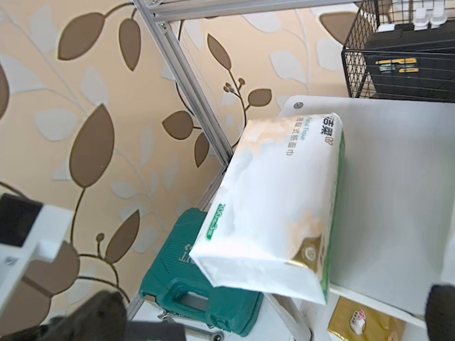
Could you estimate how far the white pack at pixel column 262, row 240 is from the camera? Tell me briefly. Roughly 19.7 cm from the viewpoint.
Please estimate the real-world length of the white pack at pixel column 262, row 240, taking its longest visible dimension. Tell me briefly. It measures roughly 13.4 cm.
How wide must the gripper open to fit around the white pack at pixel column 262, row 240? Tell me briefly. 8.7 cm wide.
